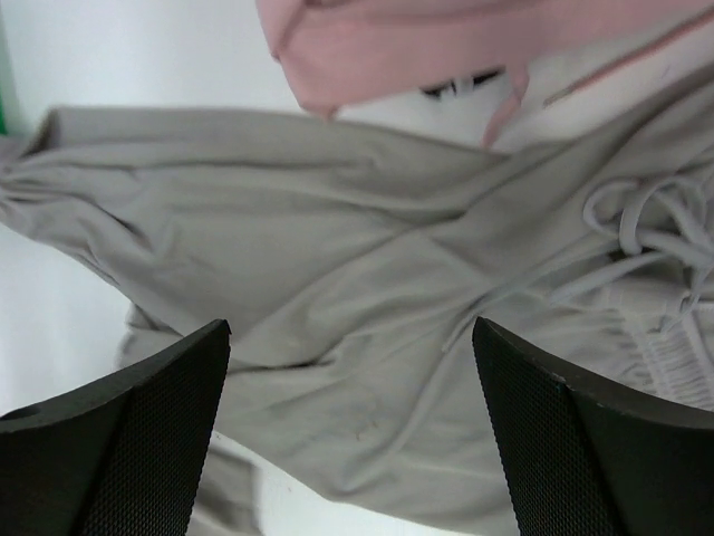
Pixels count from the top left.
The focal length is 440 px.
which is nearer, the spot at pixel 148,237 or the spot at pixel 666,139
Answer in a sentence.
Out of the spot at pixel 148,237 and the spot at pixel 666,139, closest to the camera is the spot at pixel 666,139.

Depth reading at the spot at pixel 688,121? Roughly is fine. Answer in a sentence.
From the lens, the spot at pixel 688,121 is about 241 mm away.

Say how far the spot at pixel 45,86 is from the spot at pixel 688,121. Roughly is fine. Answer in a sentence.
Taking depth into account, the spot at pixel 45,86 and the spot at pixel 688,121 are 569 mm apart.

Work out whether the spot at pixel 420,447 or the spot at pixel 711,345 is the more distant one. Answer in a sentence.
Of the two, the spot at pixel 420,447 and the spot at pixel 711,345, the farther is the spot at pixel 420,447.

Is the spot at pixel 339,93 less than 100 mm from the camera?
nope

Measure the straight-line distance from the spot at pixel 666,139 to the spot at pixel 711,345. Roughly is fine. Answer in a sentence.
Taking depth into account, the spot at pixel 666,139 and the spot at pixel 711,345 are 125 mm apart.

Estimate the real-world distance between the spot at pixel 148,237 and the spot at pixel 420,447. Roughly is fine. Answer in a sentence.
The segment joining the spot at pixel 148,237 and the spot at pixel 420,447 has a length of 308 mm.

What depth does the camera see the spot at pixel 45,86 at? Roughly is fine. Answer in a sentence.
The range from the camera to the spot at pixel 45,86 is 457 mm.

